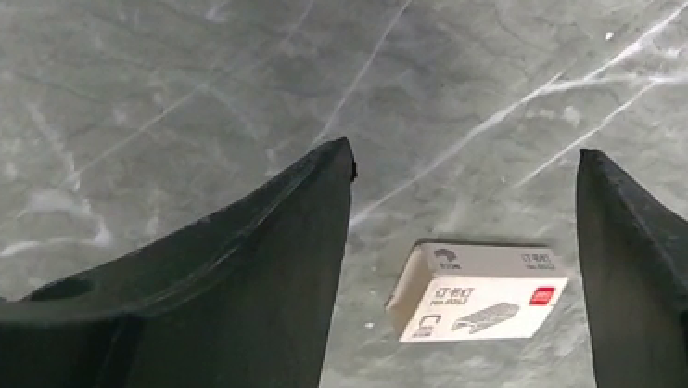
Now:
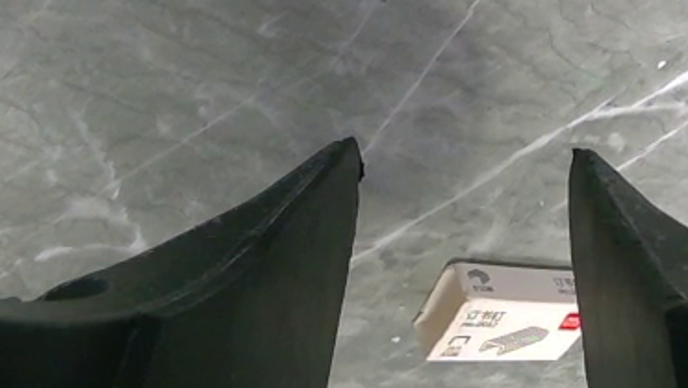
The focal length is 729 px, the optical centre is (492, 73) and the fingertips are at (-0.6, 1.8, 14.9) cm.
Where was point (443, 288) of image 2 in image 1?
[411, 270]
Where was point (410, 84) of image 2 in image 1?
[362, 64]
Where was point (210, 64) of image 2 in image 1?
[162, 50]
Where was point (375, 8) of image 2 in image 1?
out of view
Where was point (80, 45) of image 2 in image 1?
[32, 36]
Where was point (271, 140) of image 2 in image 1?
[228, 125]
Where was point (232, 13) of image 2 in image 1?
[180, 0]
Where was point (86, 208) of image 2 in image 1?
[48, 201]
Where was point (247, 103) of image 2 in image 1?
[201, 88]
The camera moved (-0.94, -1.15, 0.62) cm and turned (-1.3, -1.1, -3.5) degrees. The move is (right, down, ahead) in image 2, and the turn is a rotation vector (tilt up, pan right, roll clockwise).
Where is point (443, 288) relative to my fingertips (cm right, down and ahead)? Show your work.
Same point in image 1: (411, 270)
Lens distortion: small
Corrected for the turn = (411, 270) rotated by (1.3, 1.1, 3.5) degrees = (414, 247)
Shift in y = 247 - 288 = -41 px
Pixels from centre = 247 - 73 = 174 px
Depth = (focal length * move down - pixels from centre * move ahead) / shift = (729 * (-1.15) - 174 * 0.62) / (-41) = (-838.35 - 107.88) / (-41) = -946.23 / (-41) = 23.1 cm
Right of the camera = (x - centre x) * depth / focal length = (443 - 492) * 23.1 / 729 = -1.6 cm
Down from the camera = (y - centre y) * depth / focal length = (288 - 73) * 23.1 / 729 = 6.8 cm
From the fingertips = (right, down, depth) - fingertips = (-1.6, 6.8, 23.1) - (-0.6, 1.8, 14.9) = (-1.0, 5.0, 8.2) cm
Between the fingers? no
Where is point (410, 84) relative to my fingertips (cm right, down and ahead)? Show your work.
Same point in image 1: (362, 64)
Lens distortion: small
Corrected for the turn = (362, 64) rotated by (1.3, 1.1, 3.5) degrees = (378, 40)
Shift in y = 40 - 84 = -44 px
Pixels from centre = 40 - 73 = -33 px
Depth = (focal length * move down - pixels from centre * move ahead) / shift = (729 * (-1.15) - (-33) * 0.62) / (-44) = (-838.35 - (-20.46)) / (-44) = -817.89 / (-44) = 18.6 cm
Right of the camera = (x - centre x) * depth / focal length = (410 - 492) * 18.6 / 729 = -2.1 cm
Down from the camera = (y - centre y) * depth / focal length = (84 - 73) * 18.6 / 729 = 0.3 cm
From the fingertips = (right, down, depth) - fingertips = (-2.1, 0.3, 18.6) - (-0.6, 1.8, 14.9) = (-1.5, -1.5, 3.7) cm
Between the fingers? no
